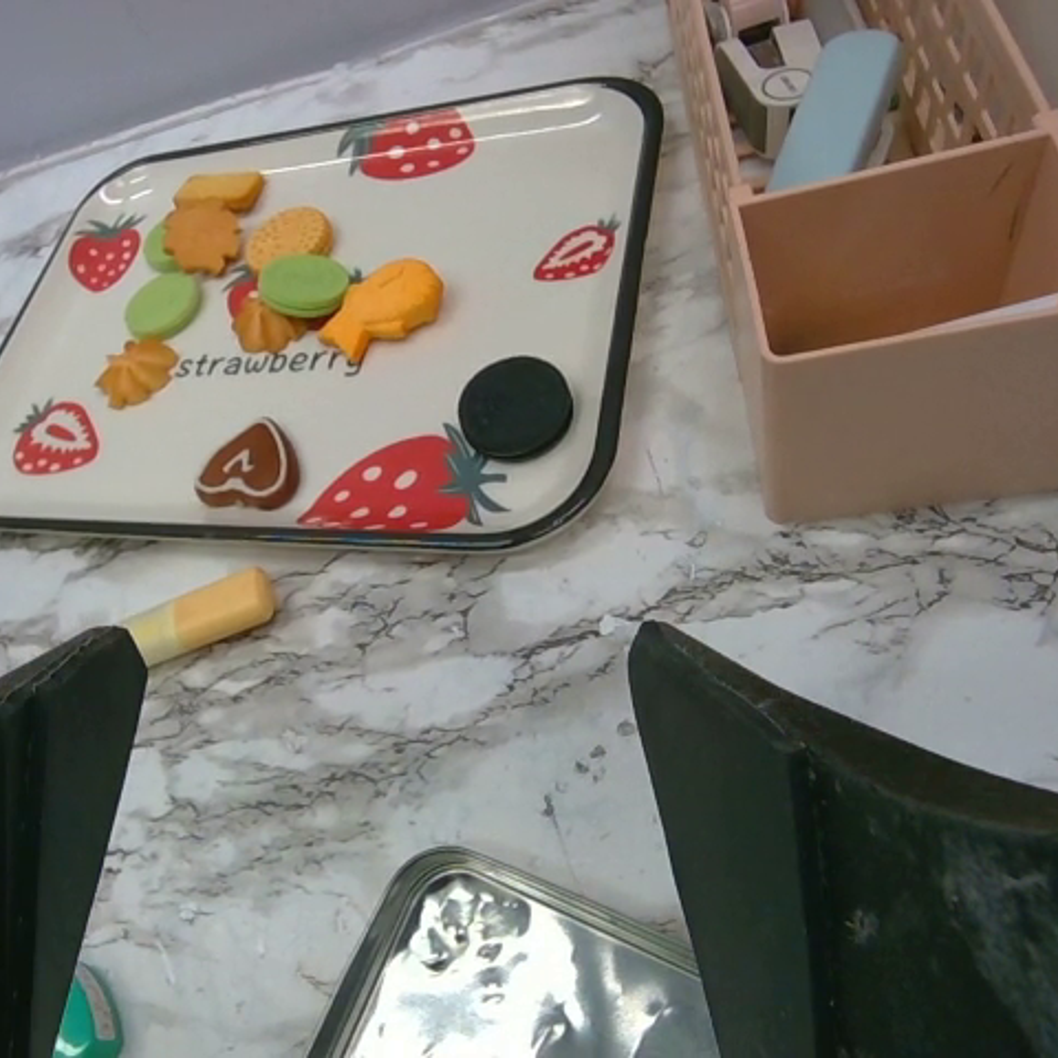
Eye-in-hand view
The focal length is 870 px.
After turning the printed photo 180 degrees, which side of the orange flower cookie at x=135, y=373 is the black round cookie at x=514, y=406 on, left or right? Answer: Left.
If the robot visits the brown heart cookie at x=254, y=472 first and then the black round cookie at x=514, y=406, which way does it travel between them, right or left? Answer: Right.
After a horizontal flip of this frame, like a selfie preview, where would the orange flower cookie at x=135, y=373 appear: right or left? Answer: Right.
